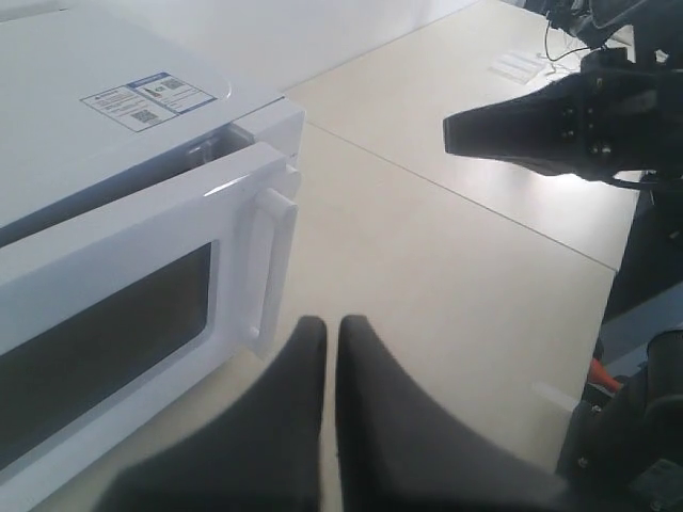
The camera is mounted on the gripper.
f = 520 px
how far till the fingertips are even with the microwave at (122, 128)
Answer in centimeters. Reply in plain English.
The microwave at (122, 128) lies ahead of the gripper tips, along the gripper axis, by 29.0 cm.
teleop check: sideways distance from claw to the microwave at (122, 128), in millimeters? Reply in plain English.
Compared with the fingertips, the microwave at (122, 128) sits off to the side by 162 mm to the left.
